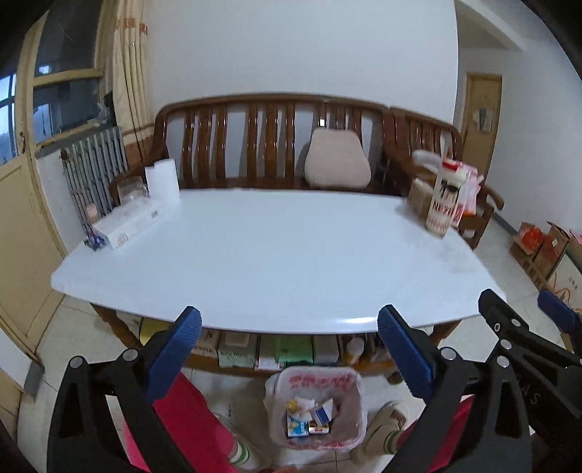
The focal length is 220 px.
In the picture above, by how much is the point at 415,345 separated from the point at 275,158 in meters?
1.434

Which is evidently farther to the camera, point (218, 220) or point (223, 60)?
point (223, 60)

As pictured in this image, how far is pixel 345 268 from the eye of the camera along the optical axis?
0.398m

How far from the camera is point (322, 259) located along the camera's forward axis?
41.9cm

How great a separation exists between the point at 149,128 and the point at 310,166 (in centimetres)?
114.4

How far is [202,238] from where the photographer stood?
46.1 centimetres

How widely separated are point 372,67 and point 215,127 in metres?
1.199

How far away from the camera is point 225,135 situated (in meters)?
1.357

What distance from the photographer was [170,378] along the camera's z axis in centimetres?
7.2

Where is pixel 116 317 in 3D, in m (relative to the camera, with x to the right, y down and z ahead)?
(-0.493, 0.207, 0.473)

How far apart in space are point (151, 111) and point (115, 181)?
0.736 m

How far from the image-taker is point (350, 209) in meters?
0.597

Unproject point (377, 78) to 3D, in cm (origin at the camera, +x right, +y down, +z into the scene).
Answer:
(62.3, -117.7, 116.3)

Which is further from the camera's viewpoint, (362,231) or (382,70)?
(382,70)

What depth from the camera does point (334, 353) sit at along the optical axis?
538 mm

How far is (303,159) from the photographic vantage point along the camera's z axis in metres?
1.459

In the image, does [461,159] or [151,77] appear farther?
[461,159]

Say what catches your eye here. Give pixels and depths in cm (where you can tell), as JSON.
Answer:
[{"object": "wooden bench", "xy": [276, 138], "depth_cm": 134.2}, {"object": "white table", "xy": [276, 262], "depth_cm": 41.0}, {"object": "white plastic bag", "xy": [314, 415], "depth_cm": 50.3}, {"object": "red-white bag", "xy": [470, 189]}, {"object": "tissue box", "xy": [127, 224], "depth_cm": 42.9}]
